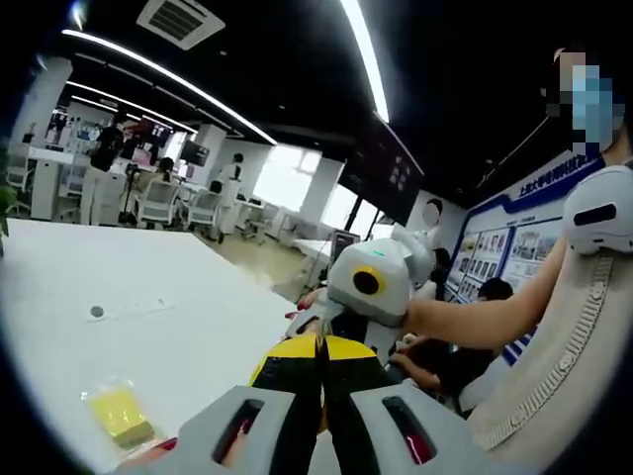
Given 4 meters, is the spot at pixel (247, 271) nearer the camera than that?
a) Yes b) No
a) Yes
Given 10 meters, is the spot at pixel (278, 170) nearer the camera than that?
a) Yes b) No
a) Yes
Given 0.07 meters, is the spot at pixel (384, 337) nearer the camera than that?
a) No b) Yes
a) No
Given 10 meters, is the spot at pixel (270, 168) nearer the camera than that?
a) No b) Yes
b) Yes
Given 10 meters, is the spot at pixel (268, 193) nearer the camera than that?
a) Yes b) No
a) Yes
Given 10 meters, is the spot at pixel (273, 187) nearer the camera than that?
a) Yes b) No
a) Yes
